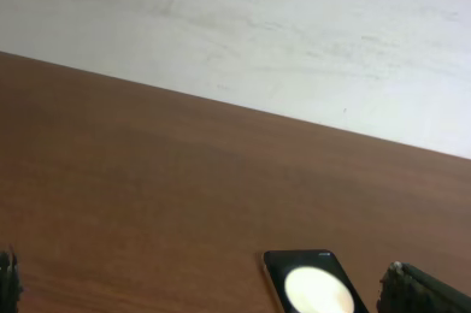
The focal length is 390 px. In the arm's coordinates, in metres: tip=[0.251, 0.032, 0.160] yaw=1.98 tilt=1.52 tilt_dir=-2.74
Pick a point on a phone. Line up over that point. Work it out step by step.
Phone: pixel (318, 301)
Spot straight below the gripper: below the image
Gap right in the image ≈ 0.117 m
Gap up in the image ≈ 0.144 m
Image right, in the arm's axes = (cos(yaw), sin(yaw)) = (cos(1.98), sin(1.98)) = (-0.398, 0.917)
Image up, in the arm's axes = (-sin(yaw), cos(yaw)) = (-0.917, -0.398)
Move = gap right · image right + gap up · image up = 0.117 · (-0.398, 0.917) + 0.144 · (-0.917, -0.398) = (-0.179, 0.050) m
New position = tip + move = (0.251, 0.032) + (-0.179, 0.050) = (0.072, 0.082) m
Length of the move = √((-0.179)² + 0.050²) = 0.186 m
Lined up before moving (within 0.02 m)? 0.186 ≥ 0.02, so no
